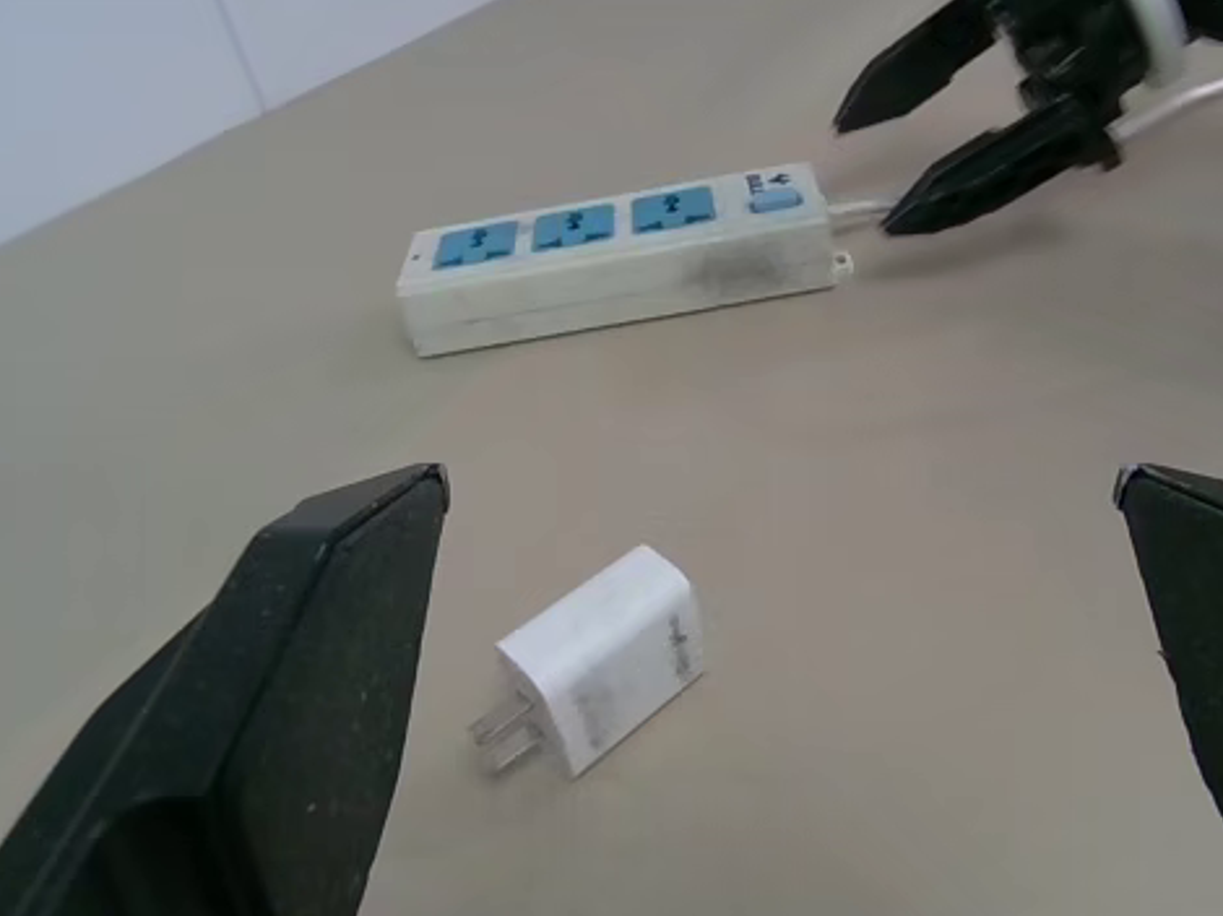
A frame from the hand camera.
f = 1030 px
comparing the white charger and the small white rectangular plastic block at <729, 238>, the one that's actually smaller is the white charger.
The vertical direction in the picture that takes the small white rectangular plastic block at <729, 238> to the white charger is down.
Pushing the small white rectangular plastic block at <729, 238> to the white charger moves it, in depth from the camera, closer
